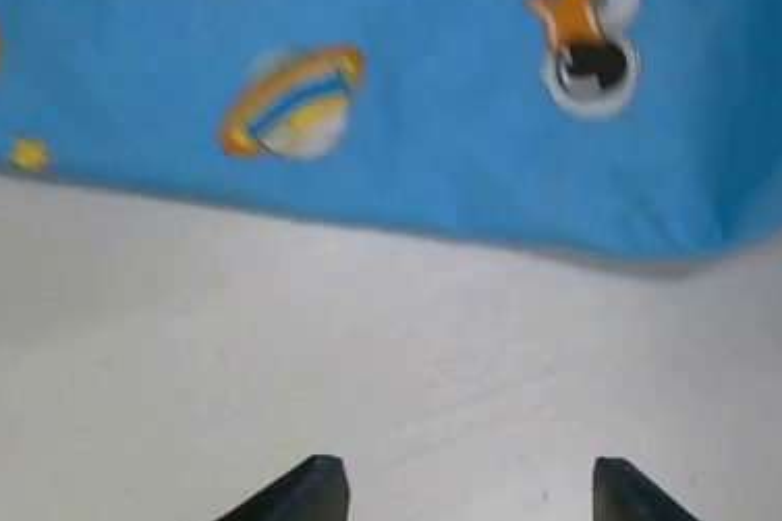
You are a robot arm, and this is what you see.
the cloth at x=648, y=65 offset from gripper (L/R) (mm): right 67
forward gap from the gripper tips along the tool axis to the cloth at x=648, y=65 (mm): 215
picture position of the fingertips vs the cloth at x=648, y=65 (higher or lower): lower
